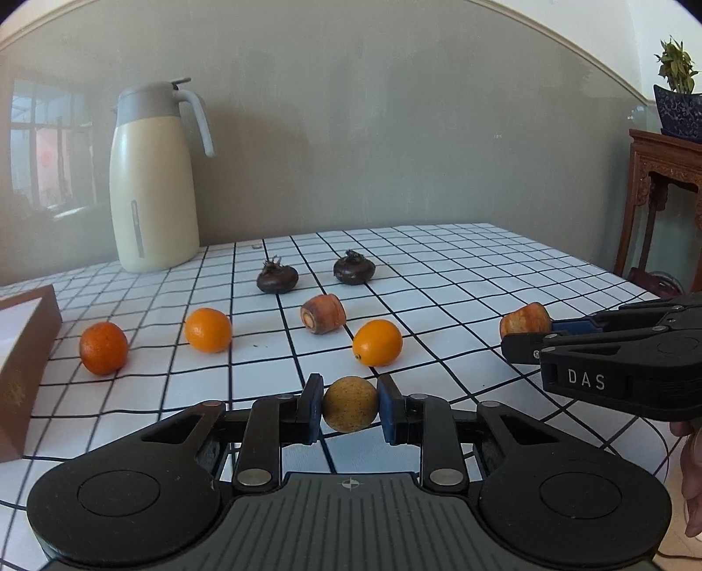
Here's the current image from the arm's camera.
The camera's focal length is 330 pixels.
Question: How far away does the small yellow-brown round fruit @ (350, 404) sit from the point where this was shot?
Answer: 12 cm

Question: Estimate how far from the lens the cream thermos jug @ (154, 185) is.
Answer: 36 cm

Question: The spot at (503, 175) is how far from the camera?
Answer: 66 cm

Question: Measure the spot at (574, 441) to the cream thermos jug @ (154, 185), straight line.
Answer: 47 cm

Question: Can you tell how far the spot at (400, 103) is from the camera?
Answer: 54 cm

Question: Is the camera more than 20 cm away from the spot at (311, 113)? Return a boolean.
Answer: true

